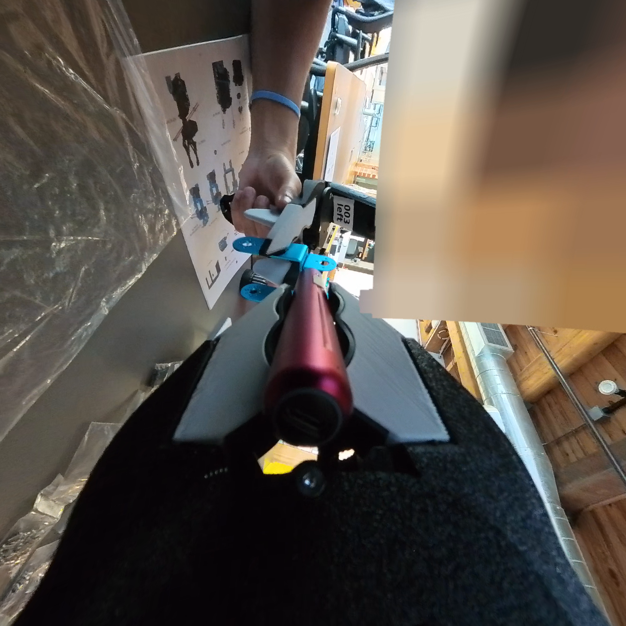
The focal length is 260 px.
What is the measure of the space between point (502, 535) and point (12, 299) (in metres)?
0.249

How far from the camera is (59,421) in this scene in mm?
210

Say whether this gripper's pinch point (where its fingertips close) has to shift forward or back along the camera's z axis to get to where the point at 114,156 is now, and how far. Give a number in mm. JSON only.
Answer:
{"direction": "forward", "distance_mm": 50}

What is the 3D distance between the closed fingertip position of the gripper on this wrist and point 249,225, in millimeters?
194

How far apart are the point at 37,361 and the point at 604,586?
3.784 m

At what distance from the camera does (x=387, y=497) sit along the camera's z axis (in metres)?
0.049

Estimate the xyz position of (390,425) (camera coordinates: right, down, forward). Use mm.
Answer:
(19, 28, 65)

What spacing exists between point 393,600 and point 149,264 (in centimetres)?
30.1

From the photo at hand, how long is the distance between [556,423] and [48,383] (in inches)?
158.55

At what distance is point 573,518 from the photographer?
2.410m

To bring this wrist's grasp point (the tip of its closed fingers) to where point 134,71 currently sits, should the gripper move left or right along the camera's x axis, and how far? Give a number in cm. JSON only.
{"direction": "left", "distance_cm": 13.7}

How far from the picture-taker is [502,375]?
9.803 ft

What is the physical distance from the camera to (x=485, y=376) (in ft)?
10.089

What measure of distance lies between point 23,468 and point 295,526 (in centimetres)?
26.6

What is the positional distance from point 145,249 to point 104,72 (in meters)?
0.129

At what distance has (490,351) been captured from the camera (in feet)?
10.641

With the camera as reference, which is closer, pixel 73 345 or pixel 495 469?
pixel 495 469

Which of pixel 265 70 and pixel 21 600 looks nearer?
pixel 21 600

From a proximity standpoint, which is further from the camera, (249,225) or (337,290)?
(249,225)

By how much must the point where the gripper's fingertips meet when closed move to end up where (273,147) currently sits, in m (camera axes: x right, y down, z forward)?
(-0.049, -0.196, 0.183)

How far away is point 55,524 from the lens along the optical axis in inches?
8.92

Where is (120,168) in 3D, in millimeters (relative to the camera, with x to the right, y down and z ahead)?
(-154, -116, 210)

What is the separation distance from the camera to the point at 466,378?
12.186 feet

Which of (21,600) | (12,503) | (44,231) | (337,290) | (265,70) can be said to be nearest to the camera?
(337,290)

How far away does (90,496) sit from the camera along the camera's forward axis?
5.3cm

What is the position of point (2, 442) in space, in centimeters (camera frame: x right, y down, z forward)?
(-20.5, 8.6, 17.4)

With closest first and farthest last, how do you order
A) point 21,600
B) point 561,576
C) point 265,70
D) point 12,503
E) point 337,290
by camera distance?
point 561,576
point 337,290
point 12,503
point 21,600
point 265,70
